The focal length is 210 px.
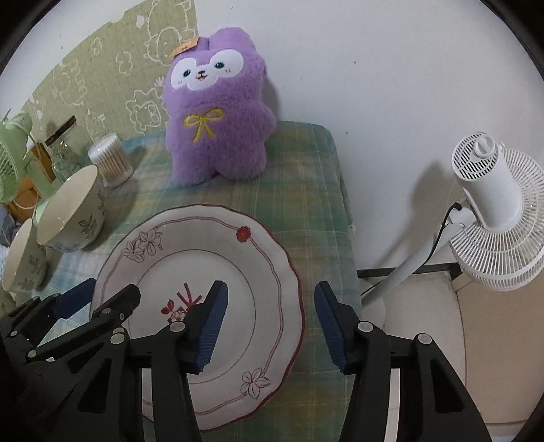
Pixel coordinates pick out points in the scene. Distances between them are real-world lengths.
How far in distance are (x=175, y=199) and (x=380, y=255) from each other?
717mm

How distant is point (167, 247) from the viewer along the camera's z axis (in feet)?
0.570

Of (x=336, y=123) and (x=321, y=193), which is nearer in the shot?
(x=321, y=193)

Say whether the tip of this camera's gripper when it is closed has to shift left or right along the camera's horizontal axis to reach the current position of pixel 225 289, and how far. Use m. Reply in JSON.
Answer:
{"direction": "left", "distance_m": 0.027}

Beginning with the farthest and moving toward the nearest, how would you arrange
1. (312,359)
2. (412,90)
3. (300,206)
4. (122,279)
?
(412,90) → (300,206) → (122,279) → (312,359)

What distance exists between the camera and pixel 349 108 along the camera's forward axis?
0.947 feet

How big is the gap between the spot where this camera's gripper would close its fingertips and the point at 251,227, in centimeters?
5.3

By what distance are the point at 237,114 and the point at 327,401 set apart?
267 mm

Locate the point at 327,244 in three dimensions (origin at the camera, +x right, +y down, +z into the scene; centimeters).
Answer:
(5.0, 1.0, 18.1)

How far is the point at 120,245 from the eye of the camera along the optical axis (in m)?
0.157

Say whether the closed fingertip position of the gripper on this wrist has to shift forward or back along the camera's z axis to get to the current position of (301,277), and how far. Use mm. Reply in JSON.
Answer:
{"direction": "forward", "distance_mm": 37}

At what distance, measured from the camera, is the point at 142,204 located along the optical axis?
23.2 cm

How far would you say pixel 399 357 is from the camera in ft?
0.201

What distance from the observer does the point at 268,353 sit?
112 mm

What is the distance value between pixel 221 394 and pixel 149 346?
6.8cm

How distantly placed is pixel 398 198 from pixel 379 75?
0.315 m

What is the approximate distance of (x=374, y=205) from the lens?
0.485m

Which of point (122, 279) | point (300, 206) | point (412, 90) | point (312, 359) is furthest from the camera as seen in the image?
point (412, 90)

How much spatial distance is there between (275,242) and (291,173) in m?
0.118

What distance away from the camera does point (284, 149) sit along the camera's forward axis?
26.7 cm

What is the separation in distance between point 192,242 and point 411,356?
6.94 inches

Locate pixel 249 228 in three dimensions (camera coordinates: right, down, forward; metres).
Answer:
(-0.016, -0.003, 0.160)

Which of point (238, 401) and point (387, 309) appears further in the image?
point (387, 309)

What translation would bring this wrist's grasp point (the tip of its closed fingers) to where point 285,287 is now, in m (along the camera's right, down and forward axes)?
(0.008, -0.001, 0.003)

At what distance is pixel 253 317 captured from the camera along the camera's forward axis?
0.143m

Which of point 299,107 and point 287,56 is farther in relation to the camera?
point 299,107

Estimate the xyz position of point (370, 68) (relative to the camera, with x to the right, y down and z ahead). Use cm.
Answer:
(15.4, -25.5, 22.1)
